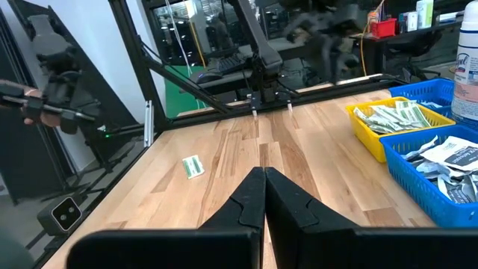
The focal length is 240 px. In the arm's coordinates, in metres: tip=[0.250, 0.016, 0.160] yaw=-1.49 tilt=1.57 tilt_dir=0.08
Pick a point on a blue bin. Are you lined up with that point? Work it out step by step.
Blue bin: pixel (450, 214)
Where the gripper would land if it went straight down: below the picture
Offset right in the picture ≈ 0.162 m
Offset up in the picture ≈ 0.092 m
Picture right, in the arm's axes = (cos(yaw), sin(yaw)) = (cos(-1.49), sin(-1.49)) = (0.081, -0.997)
Picture up, in the arm's axes = (-sin(yaw), cos(yaw)) = (0.997, 0.081)
Move = offset right · picture right + offset up · picture up = 0.162 · (0.081, -0.997) + 0.092 · (0.997, 0.081) = (0.105, -0.154) m
New position = tip + move = (0.250, 0.016) + (0.105, -0.154) = (0.355, -0.138) m
Distance to move = √(0.105² + (-0.154)²) = 0.186 m
Lined up (within 0.02 m)? 0.186 ≥ 0.02, so no
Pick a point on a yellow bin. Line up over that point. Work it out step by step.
Yellow bin: pixel (438, 120)
Where the gripper would land if it went straight down: below the picture
Offset right in the picture ≈ 0.271 m
Offset up in the picture ≈ 0.258 m
Picture right, in the arm's axes = (cos(yaw), sin(yaw)) = (cos(-1.49), sin(-1.49)) = (0.081, -0.997)
Picture up, in the arm's axes = (-sin(yaw), cos(yaw)) = (0.997, 0.081)
Move = offset right · picture right + offset up · picture up = 0.271 · (0.081, -0.997) + 0.258 · (0.997, 0.081) = (0.279, -0.249) m
New position = tip + move = (0.250, 0.016) + (0.279, -0.249) = (0.529, -0.233) m
Distance to move = √(0.279² + (-0.249)²) = 0.374 m
Lined up to begin with (within 0.02 m)? 0.374 ≥ 0.02, so no
